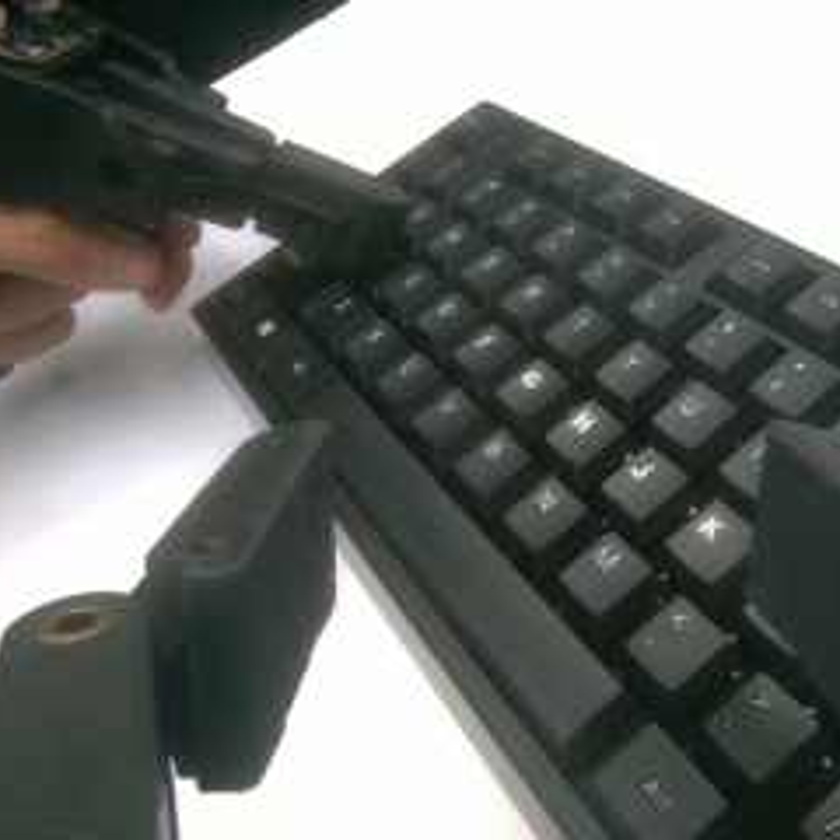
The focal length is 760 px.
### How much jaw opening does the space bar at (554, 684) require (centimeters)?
1.7 cm

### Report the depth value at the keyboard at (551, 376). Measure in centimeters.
18.0 cm

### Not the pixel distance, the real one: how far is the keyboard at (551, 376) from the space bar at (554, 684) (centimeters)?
7.2 cm

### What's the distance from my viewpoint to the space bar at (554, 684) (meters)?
0.137 m

